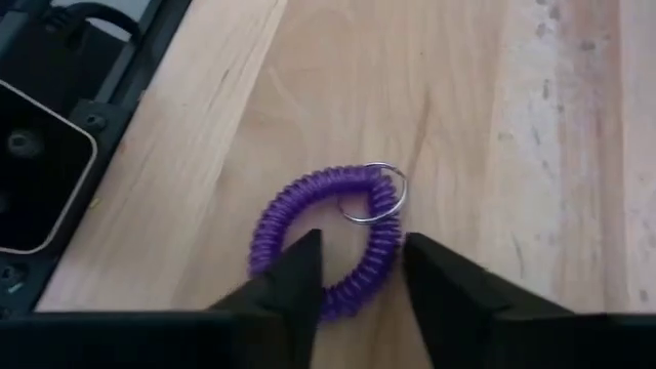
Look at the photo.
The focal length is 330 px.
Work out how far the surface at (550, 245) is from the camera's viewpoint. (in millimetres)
95 mm
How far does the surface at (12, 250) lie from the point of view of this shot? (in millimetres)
89 mm
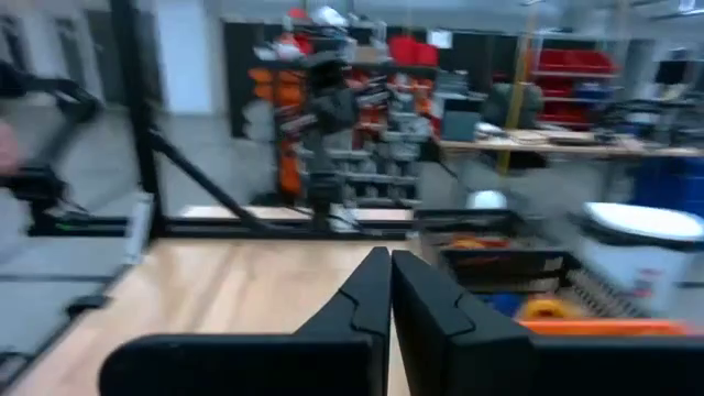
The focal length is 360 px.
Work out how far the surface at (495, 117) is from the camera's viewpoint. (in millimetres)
2847 mm
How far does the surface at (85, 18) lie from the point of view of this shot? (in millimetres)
3857 mm
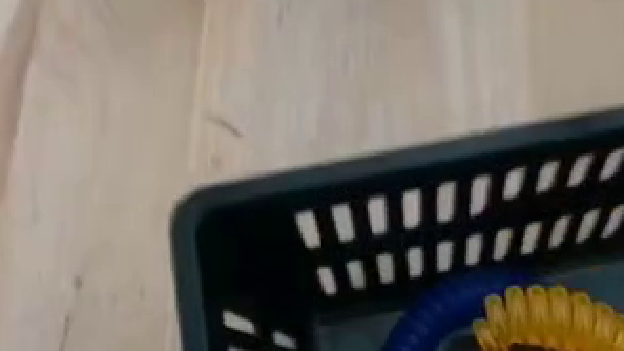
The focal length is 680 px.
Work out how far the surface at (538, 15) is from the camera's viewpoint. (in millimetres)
194 mm
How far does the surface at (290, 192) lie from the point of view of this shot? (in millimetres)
123 mm
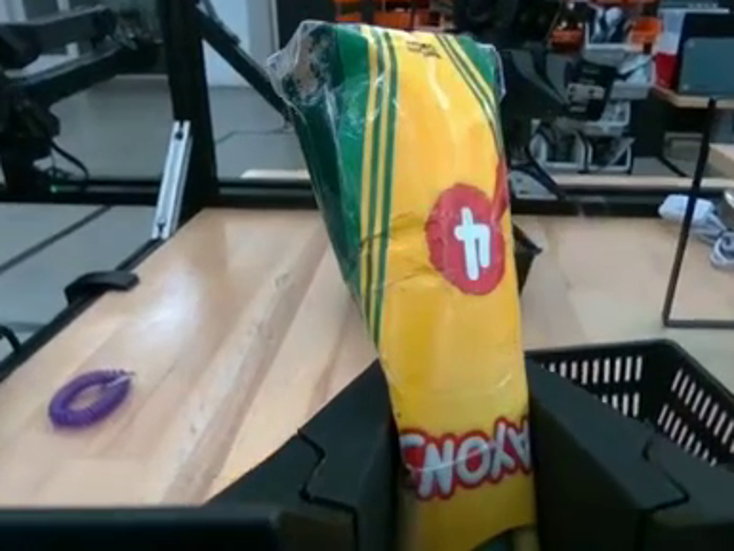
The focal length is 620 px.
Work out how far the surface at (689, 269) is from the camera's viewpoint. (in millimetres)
581 mm
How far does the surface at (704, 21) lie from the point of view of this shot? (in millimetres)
1942 mm
